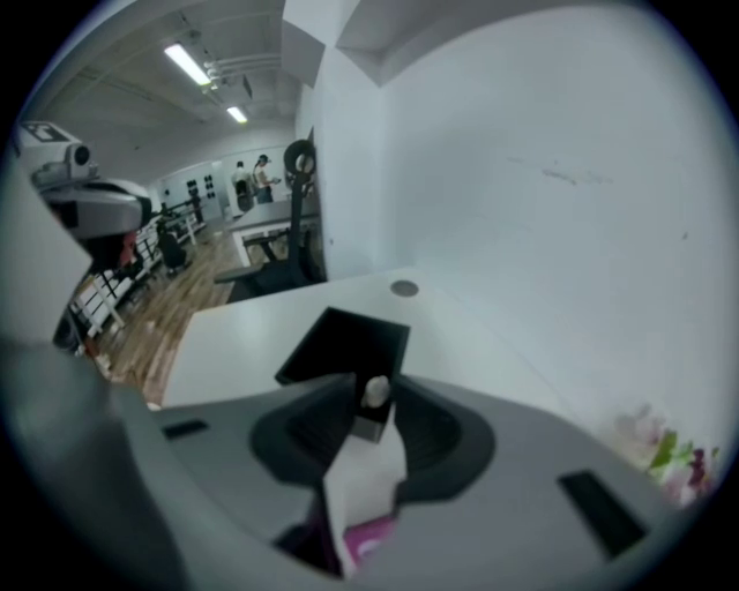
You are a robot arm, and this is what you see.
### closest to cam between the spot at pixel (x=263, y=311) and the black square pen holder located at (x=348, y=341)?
It's the black square pen holder located at (x=348, y=341).

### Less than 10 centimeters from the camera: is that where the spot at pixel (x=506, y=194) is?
no

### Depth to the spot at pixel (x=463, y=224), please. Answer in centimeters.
Its depth is about 31 centimeters.

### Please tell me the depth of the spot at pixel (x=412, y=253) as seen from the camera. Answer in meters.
That's 0.51 meters.

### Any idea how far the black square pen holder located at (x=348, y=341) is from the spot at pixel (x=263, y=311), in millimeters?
Roughly 249 millimeters in a straight line.

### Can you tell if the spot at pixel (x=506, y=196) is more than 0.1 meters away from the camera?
yes

